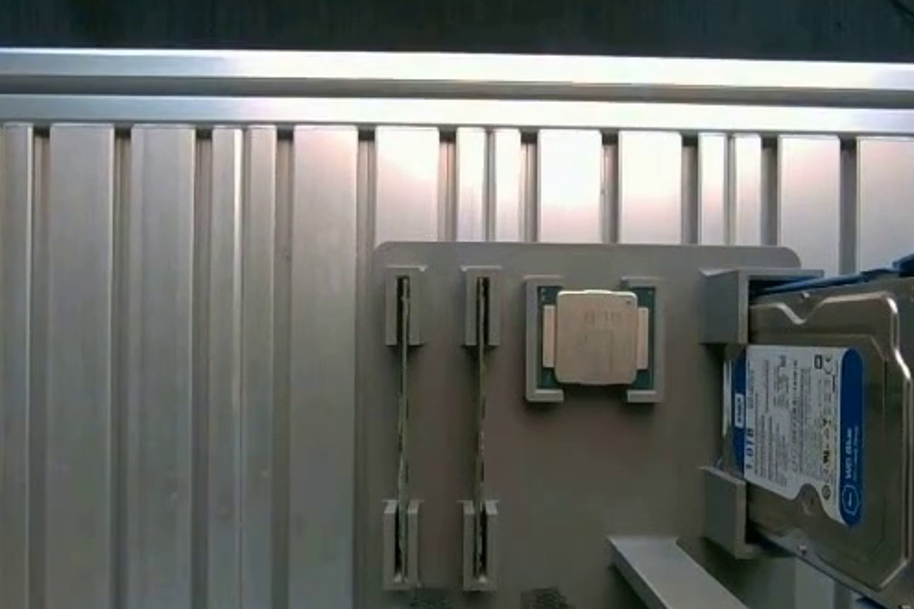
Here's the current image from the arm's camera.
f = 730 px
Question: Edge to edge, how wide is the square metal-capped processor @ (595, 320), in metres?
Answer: approx. 0.039 m

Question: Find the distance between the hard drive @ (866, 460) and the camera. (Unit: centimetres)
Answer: approx. 22.9 cm

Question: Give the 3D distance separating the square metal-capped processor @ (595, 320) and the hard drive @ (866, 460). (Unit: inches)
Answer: approx. 5.3 in

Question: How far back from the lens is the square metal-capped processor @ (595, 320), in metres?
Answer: approx. 0.336 m

